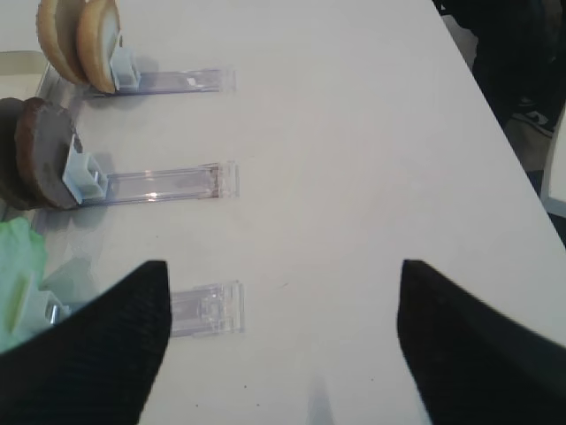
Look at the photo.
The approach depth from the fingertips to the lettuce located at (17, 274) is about 146 mm.
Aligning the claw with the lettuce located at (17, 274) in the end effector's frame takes 176 mm to the left and 84 mm down.
